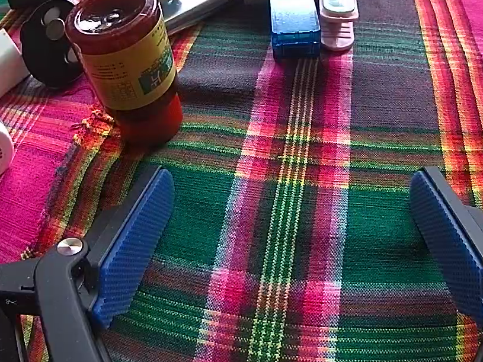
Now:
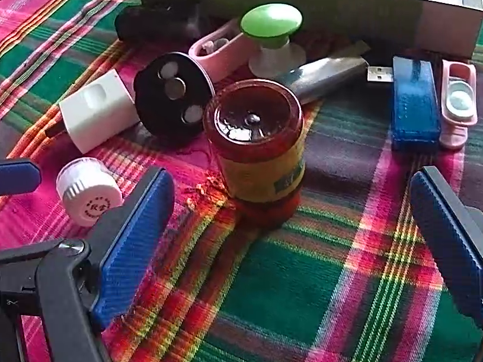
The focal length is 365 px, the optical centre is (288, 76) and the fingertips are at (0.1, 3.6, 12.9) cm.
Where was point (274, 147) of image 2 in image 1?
[129, 33]
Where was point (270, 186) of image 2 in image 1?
[135, 84]
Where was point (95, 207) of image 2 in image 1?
out of view
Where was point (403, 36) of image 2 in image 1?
out of view
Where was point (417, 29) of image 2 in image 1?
out of view
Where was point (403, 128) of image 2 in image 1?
[281, 32]
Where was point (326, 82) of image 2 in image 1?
[203, 6]
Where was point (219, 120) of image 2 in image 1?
[79, 22]
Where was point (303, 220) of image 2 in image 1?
[187, 136]
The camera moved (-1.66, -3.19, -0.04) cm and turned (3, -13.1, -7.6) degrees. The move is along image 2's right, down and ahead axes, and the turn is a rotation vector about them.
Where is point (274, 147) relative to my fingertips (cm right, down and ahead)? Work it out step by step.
Same point in image 1: (129, 33)
Lens distortion: noticeable, but triangulation still works here
Without the rotation = (129, 33) rotated by (-3, 13.1, 7.6) degrees = (226, 41)
Disparity in y = 41 − 147 = -106 px
Pixels from centre = 41 − 76 = -35 px
Depth = (focal length × move down − pixels from centre × move ahead) / disparity = (365 × (-3.19) − (-35) × (-0.04)) / (-106) = (-1164.35 − 1.4) / (-106) = -1165.75 / (-106) = 11.0 cm
Right of the camera = (x − centre x) × depth / focal length = (274 − 288) × 11.0 / 365 = -0.4 cm
Down from the camera = (y − centre y) × depth / focal length = (147 − 76) × 11.0 / 365 = 2.1 cm
Offset = (right, down, depth) − fingertips = (-0.4, 2.1, 11.0) − (0.1, 3.6, 12.9) = (-0.5, -1.5, -1.9) cm
Would closing now pinch that exact spot? no
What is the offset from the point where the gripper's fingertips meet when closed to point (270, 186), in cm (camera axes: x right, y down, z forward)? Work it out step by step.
Same point in image 1: (135, 84)
Lens distortion: noticeable, but triangulation still works here
Without the rotation = (135, 84) rotated by (-3, 13.1, 7.6) degrees = (225, 88)
Disparity in y = 88 − 186 = -98 px
Pixels from centre = 88 − 76 = 12 px
Depth = (focal length × move down − pixels from centre × move ahead) / disparity = (365 × (-3.19) − 12 × (-0.04)) / (-98) = (-1164.35 − (-0.48)) / (-98) = -1163.87 / (-98) = 11.9 cm
Right of the camera = (x − centre x) × depth / focal length = (270 − 288) × 11.9 / 365 = -0.6 cm
Down from the camera = (y − centre y) × depth / focal length = (186 − 76) × 11.9 / 365 = 3.6 cm
Offset = (right, down, depth) − fingertips = (-0.6, 3.6, 11.9) − (0.1, 3.6, 12.9) = (-0.7, 0.0, -1.0) cm
Would closing now pinch that exact spot? yes
